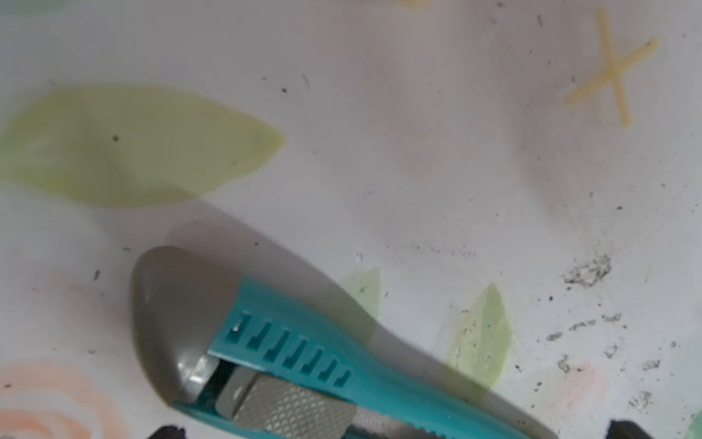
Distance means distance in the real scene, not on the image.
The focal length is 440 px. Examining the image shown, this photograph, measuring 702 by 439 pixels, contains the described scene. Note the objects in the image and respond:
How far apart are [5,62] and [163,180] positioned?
32 millimetres

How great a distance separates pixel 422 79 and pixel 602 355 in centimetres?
11.6

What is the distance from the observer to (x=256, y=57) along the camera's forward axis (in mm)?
96

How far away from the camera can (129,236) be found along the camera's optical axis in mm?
104

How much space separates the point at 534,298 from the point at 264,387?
0.274ft

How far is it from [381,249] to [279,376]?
0.038 metres

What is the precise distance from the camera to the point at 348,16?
0.096m

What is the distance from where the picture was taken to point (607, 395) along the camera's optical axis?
0.157 m

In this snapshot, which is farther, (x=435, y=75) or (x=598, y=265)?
(x=598, y=265)

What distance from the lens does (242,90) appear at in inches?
3.84

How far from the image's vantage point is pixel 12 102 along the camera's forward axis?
0.091 m

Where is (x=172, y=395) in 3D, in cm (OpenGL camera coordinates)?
(-3.8, -3.6, -10.3)

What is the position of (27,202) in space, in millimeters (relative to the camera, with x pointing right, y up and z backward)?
(-65, 3, -97)

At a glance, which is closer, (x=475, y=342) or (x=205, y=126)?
(x=205, y=126)

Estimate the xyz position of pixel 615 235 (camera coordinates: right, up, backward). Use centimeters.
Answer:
(8.5, -0.5, -13.2)

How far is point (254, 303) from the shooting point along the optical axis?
0.100 meters

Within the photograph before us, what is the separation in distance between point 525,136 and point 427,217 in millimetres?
34

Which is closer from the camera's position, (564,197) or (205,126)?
(205,126)

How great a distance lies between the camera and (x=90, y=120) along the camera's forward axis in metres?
0.094

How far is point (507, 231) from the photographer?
12.3cm
